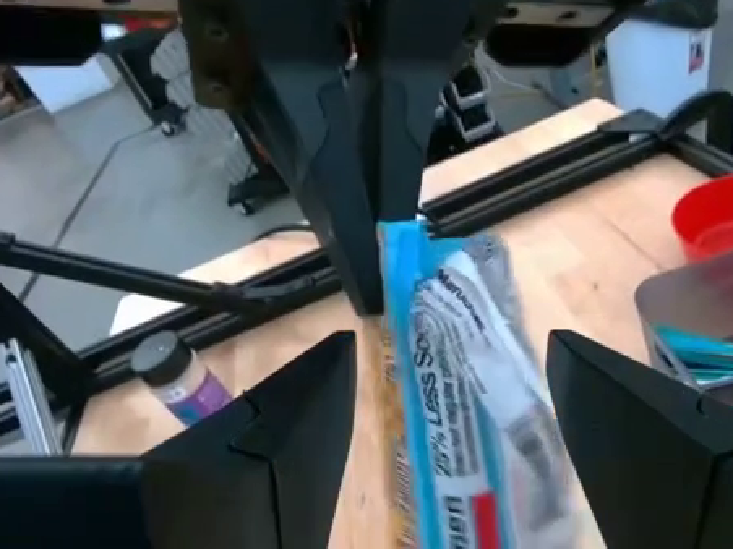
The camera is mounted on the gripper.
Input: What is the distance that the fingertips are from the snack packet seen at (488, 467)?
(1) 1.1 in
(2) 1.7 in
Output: 1
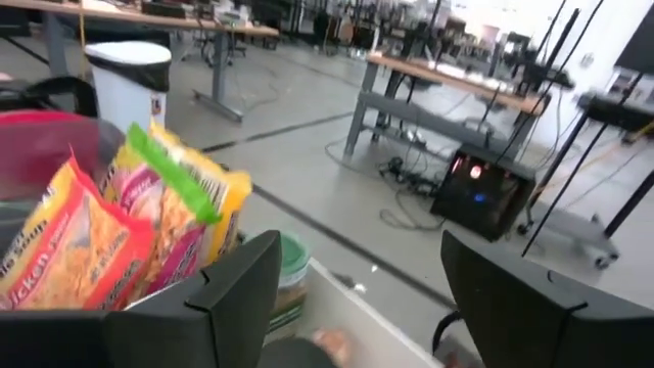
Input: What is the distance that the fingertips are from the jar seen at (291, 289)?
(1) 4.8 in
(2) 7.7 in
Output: 1
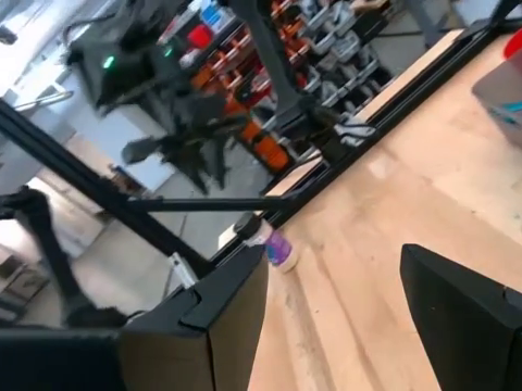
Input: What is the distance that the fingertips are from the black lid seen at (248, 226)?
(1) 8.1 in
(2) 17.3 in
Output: 2
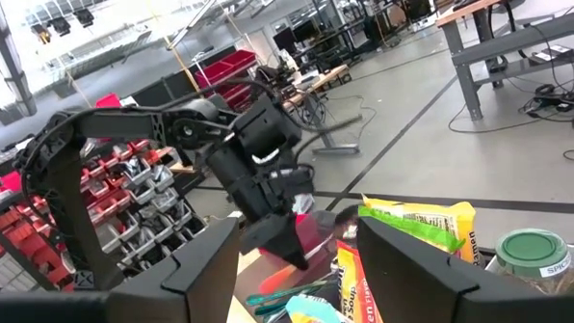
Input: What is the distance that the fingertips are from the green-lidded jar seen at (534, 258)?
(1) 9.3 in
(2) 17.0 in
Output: 1
